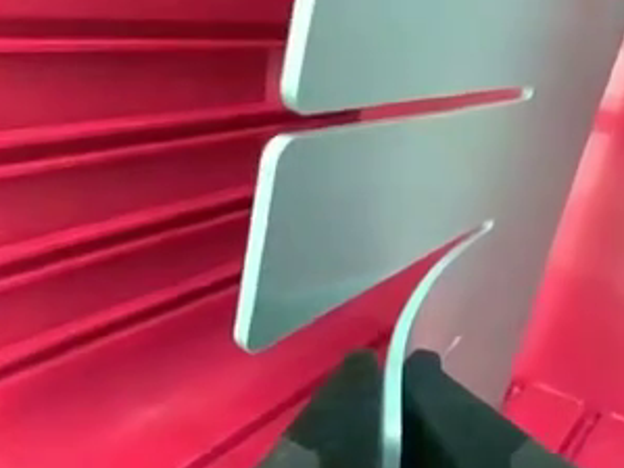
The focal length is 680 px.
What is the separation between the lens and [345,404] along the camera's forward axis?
83 millimetres

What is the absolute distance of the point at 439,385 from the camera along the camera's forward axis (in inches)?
3.55

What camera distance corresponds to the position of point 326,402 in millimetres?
84

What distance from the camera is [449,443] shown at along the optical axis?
0.236 ft

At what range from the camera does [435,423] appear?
3.05 inches

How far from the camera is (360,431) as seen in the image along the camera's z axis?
0.245 ft

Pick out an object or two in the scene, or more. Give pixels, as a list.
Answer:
- divider sheet (416, 118)
